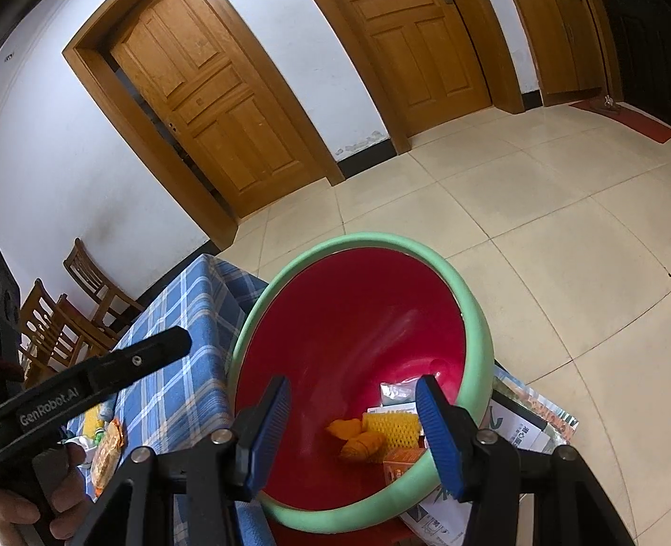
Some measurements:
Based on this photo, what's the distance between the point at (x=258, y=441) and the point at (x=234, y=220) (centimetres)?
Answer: about 223.8cm
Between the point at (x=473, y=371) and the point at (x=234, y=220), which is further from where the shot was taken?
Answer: the point at (x=234, y=220)
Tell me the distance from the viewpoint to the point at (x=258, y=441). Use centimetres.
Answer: about 7.5cm
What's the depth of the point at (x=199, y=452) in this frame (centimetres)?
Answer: about 6.4cm
